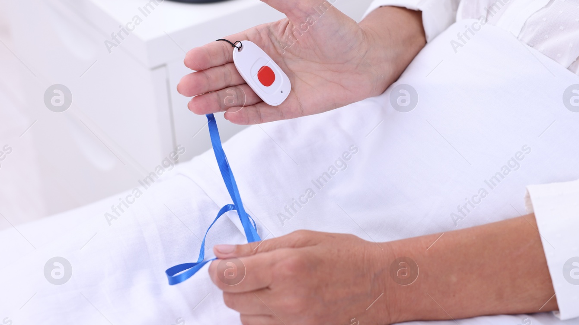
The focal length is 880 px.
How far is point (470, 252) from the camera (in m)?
0.616
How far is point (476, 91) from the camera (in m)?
0.685
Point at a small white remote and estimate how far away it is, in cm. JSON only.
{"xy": [262, 73], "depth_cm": 68.8}
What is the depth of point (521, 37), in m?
0.703
